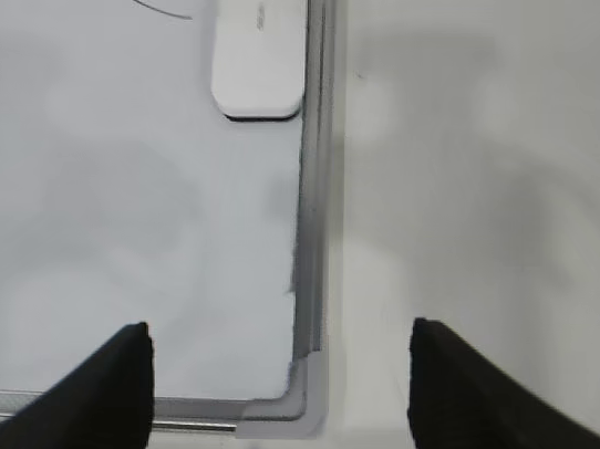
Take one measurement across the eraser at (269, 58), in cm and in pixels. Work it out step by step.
Physical size ≈ 6.3 cm
Opposite edges: (211, 57), (304, 60)
Size in the image = √((304 - 211)² + (60 - 57)²) = 93 px
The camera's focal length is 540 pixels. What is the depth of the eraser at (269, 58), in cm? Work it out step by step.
Depth = focal length × physical size / size in the image = 540 × 6.3 / 93 = 36.6 cm
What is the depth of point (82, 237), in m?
0.357
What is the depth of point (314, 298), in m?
0.338
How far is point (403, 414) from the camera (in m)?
0.325
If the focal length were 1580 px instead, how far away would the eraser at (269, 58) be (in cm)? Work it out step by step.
Depth = focal length × physical size / size in the image = 1580 × 6.3 / 93 = 107.0 cm
